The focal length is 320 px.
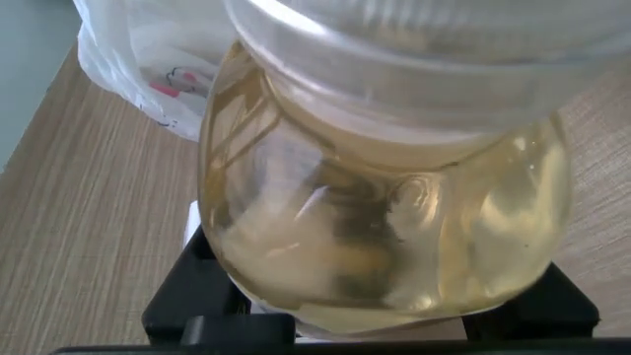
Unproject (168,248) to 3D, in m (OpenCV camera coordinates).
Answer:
(-0.108, 0.054, 0.234)

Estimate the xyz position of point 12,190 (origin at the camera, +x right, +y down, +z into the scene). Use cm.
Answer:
(-21.3, 1.1, 22.4)

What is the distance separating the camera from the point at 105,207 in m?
0.24

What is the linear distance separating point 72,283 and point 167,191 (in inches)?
3.46

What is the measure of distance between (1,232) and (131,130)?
11.7cm

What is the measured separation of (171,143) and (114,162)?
4.8 centimetres

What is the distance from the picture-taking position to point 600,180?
29.4 centimetres

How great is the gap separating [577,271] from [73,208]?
17.19 inches

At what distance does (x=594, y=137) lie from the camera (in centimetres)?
30.1

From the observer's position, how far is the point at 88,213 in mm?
231

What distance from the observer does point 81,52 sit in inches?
10.62

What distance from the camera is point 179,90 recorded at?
323mm

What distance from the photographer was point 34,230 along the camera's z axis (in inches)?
8.41

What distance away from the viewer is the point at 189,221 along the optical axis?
9.89 inches

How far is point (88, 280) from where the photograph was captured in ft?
0.68

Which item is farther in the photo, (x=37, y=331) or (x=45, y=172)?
(x=45, y=172)

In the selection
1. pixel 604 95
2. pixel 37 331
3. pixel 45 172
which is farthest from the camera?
pixel 604 95

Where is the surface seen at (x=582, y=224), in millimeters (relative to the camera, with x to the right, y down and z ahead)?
(255, 47, 305)

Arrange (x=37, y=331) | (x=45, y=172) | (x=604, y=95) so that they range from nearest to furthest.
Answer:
1. (x=37, y=331)
2. (x=45, y=172)
3. (x=604, y=95)

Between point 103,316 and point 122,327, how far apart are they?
0.047ft

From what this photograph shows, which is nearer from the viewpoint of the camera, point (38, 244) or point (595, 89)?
point (38, 244)

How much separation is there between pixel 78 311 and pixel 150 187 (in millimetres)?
98

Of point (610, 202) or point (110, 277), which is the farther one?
point (610, 202)
